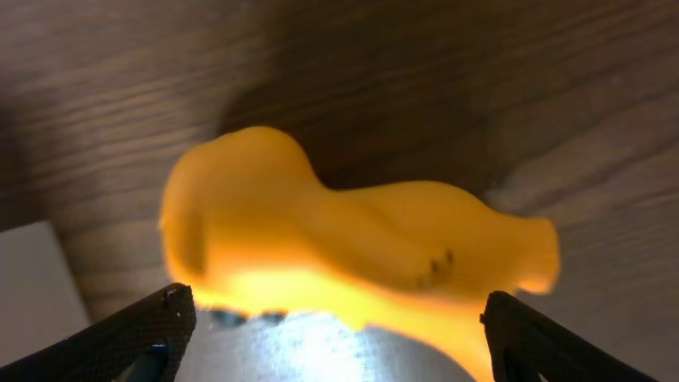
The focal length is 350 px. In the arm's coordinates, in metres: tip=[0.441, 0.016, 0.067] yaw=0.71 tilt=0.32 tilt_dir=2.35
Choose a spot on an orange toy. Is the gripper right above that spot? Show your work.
Orange toy: at (277, 261)
Where the gripper would land: (340, 244)
Gap right in the image ~ -0.020 m
Gap up in the image ~ 0.007 m (measured in the arm's xy plane; from this camera angle, the point appears below the landing spot)
Image right, in the arm's axes = (cos(yaw), sin(yaw)) = (cos(0.71), sin(0.71)) = (0.758, 0.652)
Image up, in the arm's axes = (-sin(yaw), cos(yaw)) = (-0.652, 0.758)
Move = gap right * image right + gap up * image up = -0.020 * (0.758, 0.652) + 0.007 * (-0.652, 0.758) = (-0.020, -0.008) m
Goal = tip + move = (0.441, 0.016) + (-0.020, -0.008) = (0.421, 0.008) m
Length of the move = sqrt((-0.020)**2 + (-0.008)**2) = 0.022 m
Lined up (within 0.02 m)? 0.022 >= 0.02, so no
